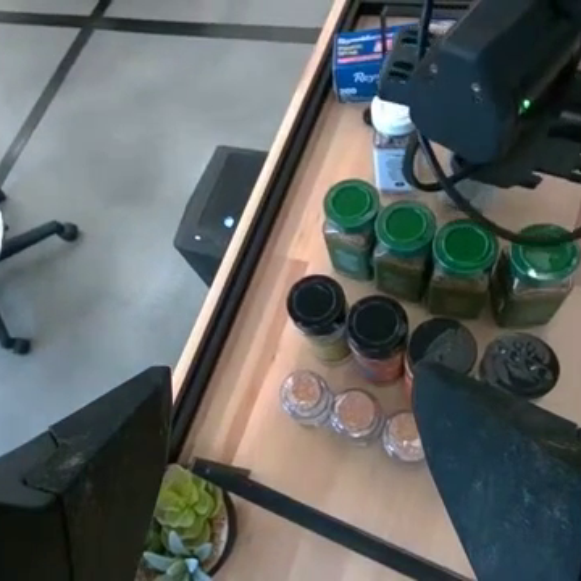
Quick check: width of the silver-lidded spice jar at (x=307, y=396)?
Just about 4.1 centimetres.
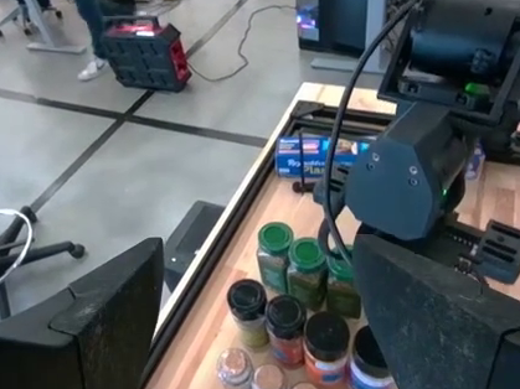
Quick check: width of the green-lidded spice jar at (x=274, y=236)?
Just about 3.8 centimetres.
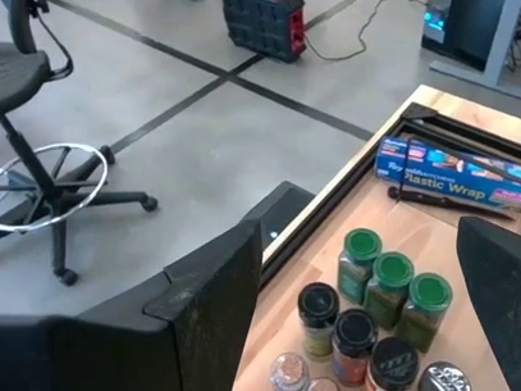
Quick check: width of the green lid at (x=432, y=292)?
Just about 4.2 centimetres.
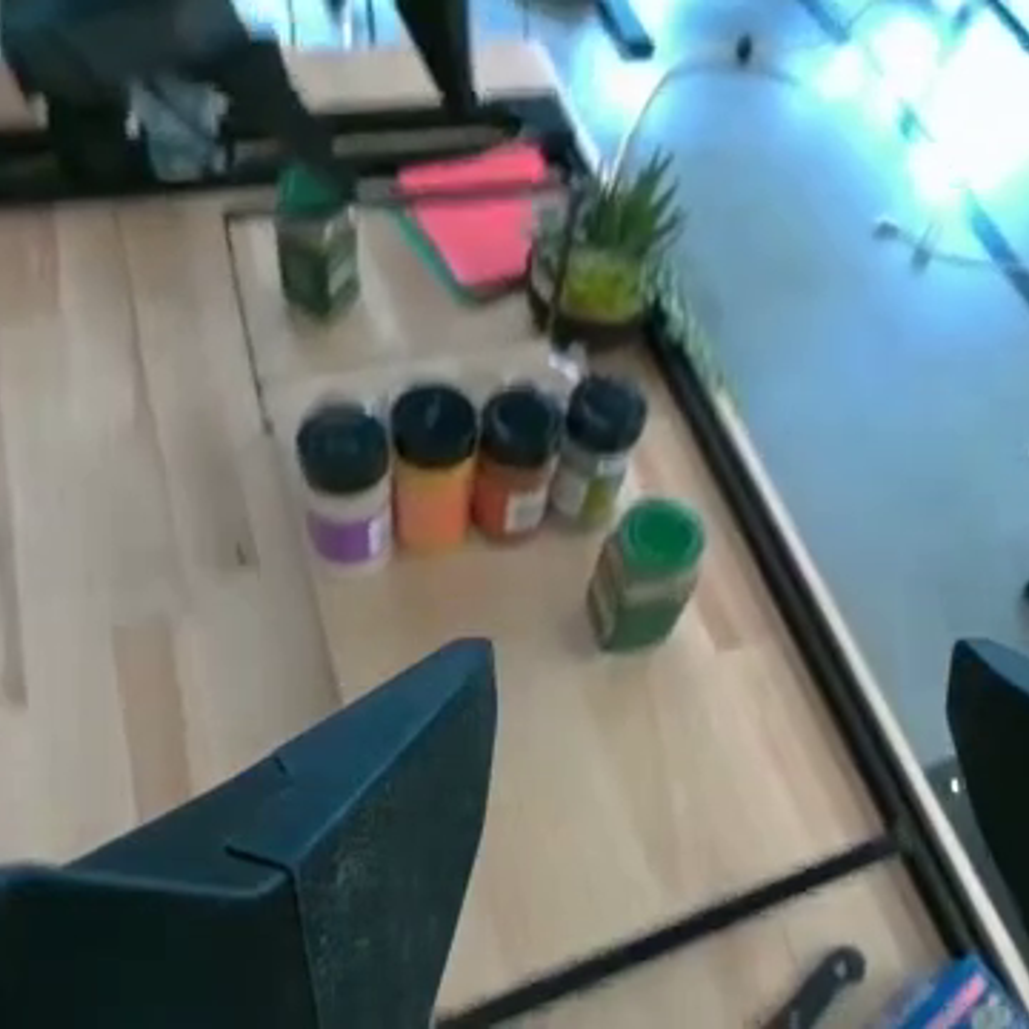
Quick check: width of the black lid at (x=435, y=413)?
Just about 4.1 centimetres.
